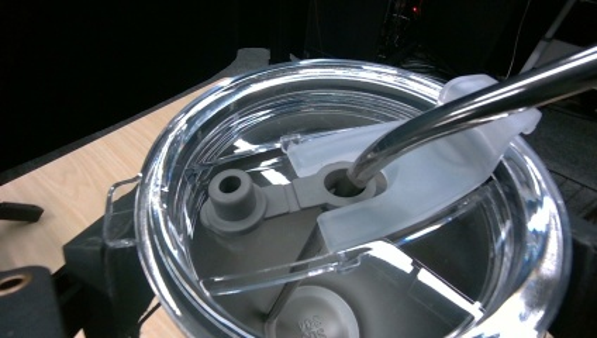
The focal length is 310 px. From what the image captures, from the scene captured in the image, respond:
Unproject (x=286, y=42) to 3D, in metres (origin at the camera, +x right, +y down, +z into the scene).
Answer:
(-0.057, -0.630, 1.531)

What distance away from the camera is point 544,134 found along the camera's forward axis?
153.7 centimetres

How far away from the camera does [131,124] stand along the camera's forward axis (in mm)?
524

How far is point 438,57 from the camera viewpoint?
182.5 centimetres

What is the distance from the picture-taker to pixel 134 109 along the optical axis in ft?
3.652

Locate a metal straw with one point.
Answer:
(465,106)

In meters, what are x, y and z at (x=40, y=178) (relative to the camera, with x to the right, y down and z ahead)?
(-0.376, 0.014, 0.443)

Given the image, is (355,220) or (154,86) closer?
(355,220)

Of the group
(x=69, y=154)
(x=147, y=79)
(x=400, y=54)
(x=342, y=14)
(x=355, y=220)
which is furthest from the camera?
(x=400, y=54)

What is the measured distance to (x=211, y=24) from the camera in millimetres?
1252

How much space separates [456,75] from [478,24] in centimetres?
28.0

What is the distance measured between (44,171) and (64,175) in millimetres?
33

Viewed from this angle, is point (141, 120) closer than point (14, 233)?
No

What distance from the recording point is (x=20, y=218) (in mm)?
380

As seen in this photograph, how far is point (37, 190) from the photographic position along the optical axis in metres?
0.428

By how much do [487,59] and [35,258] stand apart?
190.6 cm

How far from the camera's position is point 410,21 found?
185.4 cm

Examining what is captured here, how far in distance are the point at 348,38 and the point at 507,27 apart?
772 millimetres
